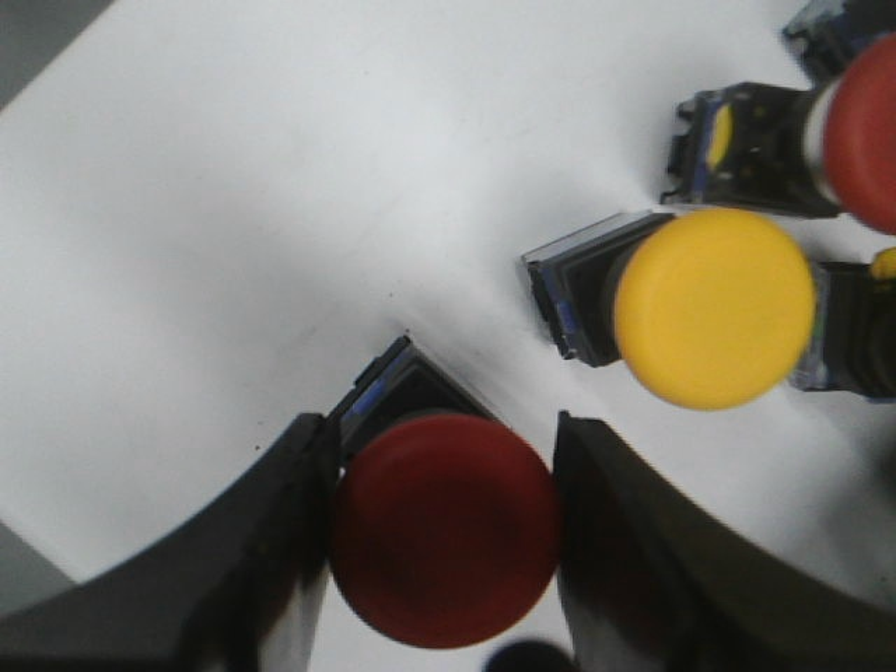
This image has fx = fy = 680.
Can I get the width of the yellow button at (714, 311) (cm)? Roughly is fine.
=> Around 4 centimetres, I'd say.
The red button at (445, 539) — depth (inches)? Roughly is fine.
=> Approximately 4 inches.
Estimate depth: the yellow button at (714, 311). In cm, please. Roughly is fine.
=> Roughly 13 centimetres.
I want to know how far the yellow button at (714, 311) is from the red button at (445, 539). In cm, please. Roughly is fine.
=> Approximately 6 centimetres.
